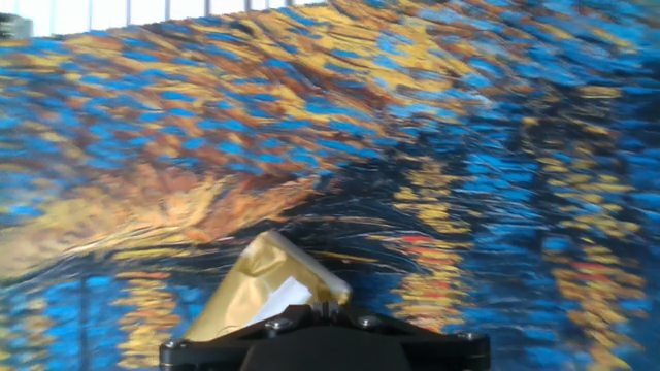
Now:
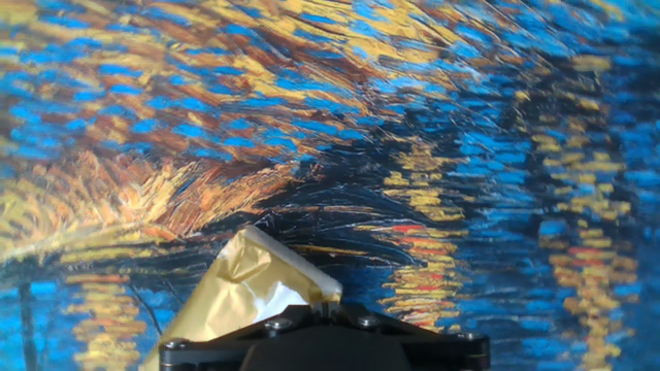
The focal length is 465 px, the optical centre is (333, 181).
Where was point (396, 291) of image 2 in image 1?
[404, 297]
